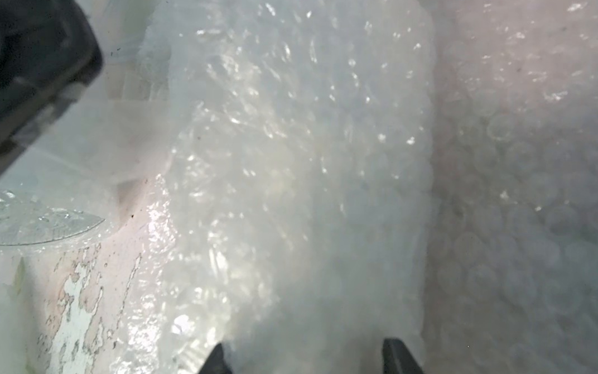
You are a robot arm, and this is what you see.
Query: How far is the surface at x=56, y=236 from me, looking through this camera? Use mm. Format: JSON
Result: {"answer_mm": 252}
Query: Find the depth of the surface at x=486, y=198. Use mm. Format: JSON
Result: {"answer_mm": 130}
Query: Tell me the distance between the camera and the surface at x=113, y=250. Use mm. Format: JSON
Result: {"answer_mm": 251}
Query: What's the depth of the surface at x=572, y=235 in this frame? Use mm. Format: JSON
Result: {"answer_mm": 117}
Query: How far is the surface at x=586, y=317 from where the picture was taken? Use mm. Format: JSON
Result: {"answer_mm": 113}
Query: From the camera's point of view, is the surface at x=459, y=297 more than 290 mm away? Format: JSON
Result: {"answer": false}
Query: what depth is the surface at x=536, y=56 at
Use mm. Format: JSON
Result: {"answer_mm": 125}
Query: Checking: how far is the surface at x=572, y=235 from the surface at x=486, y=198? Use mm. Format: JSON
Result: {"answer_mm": 25}
